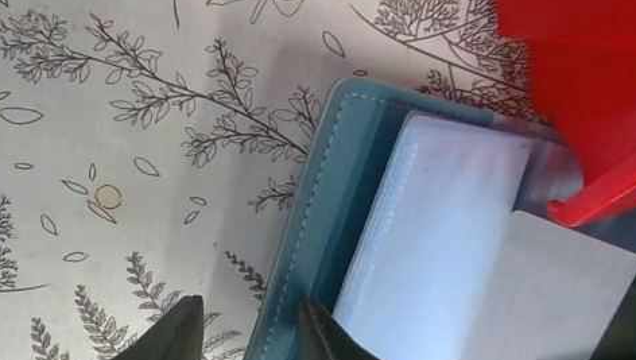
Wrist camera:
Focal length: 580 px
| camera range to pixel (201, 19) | 155 mm |
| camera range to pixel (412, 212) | 157 mm |
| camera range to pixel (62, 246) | 163 mm |
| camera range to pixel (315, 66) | 166 mm |
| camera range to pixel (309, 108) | 168 mm |
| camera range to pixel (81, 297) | 168 mm |
